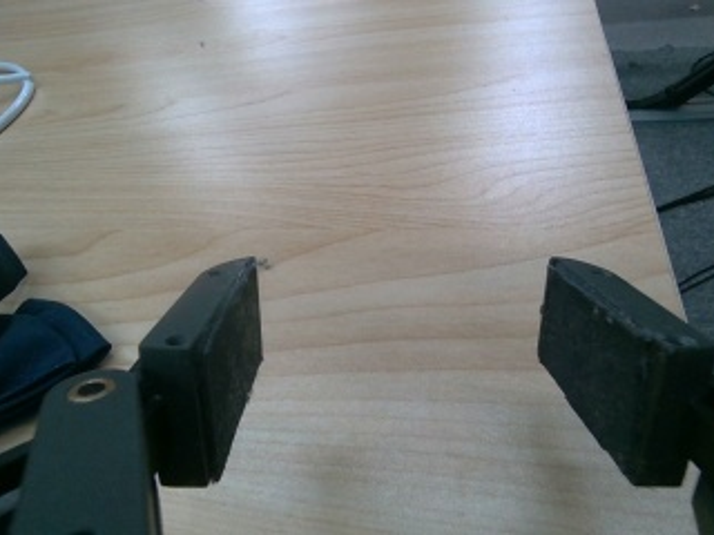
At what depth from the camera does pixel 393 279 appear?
157mm

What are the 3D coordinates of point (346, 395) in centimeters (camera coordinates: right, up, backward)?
(-0.3, -3.6, -13.4)

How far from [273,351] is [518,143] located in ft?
0.398

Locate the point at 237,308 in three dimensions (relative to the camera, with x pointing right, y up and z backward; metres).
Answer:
(-0.021, -0.007, -0.087)

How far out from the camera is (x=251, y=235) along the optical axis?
7.17 inches

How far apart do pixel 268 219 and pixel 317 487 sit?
10.1 cm

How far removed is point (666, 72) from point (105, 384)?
5.290ft

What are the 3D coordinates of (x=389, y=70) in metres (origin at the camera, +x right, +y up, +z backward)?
(0.016, 0.098, -0.240)

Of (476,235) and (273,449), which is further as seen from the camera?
(476,235)

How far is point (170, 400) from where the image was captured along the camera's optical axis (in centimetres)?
7.1

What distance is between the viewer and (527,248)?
0.155m

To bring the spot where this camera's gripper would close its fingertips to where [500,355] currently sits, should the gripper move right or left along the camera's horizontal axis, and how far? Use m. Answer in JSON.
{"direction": "right", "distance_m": 0.030}

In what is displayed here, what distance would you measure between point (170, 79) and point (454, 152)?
0.181m

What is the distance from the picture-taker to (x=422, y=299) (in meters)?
0.150

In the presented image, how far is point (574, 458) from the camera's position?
0.372 ft

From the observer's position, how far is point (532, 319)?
0.455ft

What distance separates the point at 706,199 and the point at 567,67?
1077 mm

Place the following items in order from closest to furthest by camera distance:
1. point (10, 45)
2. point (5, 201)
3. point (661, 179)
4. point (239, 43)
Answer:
point (5, 201), point (239, 43), point (10, 45), point (661, 179)

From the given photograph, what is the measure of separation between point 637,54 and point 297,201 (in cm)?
156.5

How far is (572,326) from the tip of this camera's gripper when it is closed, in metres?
0.038

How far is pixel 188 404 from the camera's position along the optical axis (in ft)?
0.231

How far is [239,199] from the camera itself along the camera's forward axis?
197 millimetres

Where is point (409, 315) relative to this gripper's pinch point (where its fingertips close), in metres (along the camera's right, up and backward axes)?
(0.006, -0.008, -0.035)

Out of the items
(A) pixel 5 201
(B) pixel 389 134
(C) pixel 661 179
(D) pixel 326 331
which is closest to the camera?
(D) pixel 326 331

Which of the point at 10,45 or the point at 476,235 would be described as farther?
the point at 10,45

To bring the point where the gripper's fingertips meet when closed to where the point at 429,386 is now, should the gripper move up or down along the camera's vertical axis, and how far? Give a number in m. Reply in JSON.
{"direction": "down", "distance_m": 0.026}

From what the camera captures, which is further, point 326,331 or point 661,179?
point 661,179
